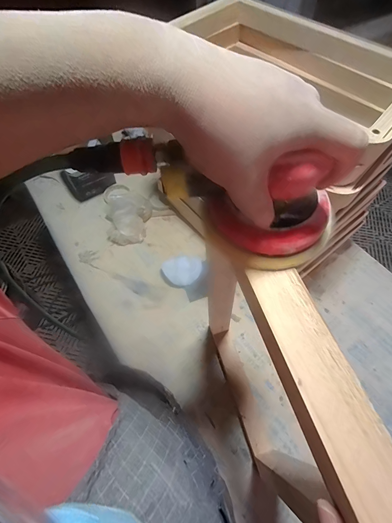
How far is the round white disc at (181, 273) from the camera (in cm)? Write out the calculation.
Endpoints: (160, 271), (202, 271)
Real size ≈ 11.5 cm
Apparent size = 202 - 160 = 42 px
Focal length ≈ 270 px
Distance from the camera = focal length × real size / apparent size = 270 × 11.5 / 42 = 73.9 cm
